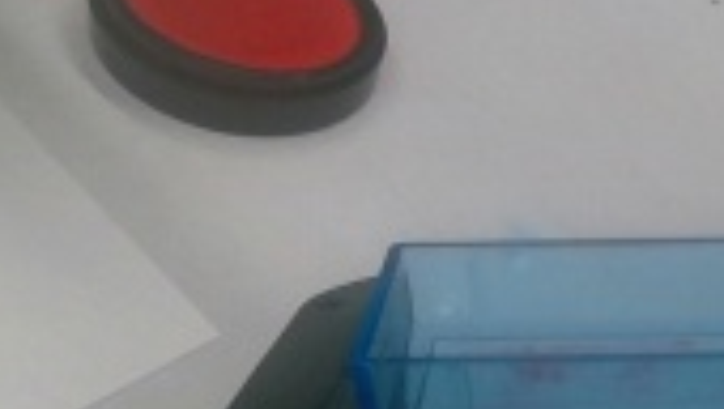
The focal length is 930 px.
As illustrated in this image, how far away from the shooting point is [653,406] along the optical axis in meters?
0.067

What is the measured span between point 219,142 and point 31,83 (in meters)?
0.041

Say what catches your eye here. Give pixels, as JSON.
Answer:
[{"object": "stamp cap", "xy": [666, 342]}]

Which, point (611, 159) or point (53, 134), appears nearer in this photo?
point (53, 134)

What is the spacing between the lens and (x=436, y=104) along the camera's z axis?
25.1 centimetres

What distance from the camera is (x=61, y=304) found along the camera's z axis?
0.184m

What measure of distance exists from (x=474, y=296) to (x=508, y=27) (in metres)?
0.211

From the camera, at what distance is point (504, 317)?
0.085m

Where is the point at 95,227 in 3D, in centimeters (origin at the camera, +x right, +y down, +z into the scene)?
(-5.1, 0.6, 19.9)

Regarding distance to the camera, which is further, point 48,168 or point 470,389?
point 48,168

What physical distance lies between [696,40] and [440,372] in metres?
0.268

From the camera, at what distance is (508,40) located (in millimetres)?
280

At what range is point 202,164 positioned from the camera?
0.715ft

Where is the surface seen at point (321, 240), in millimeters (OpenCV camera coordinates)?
(-8, 8, 208)

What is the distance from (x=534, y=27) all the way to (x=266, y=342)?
0.149 meters

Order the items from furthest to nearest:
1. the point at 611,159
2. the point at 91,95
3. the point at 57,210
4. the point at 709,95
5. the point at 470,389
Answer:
the point at 709,95 > the point at 611,159 > the point at 91,95 > the point at 57,210 > the point at 470,389

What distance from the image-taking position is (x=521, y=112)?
0.838 feet

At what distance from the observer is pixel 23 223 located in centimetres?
19.7
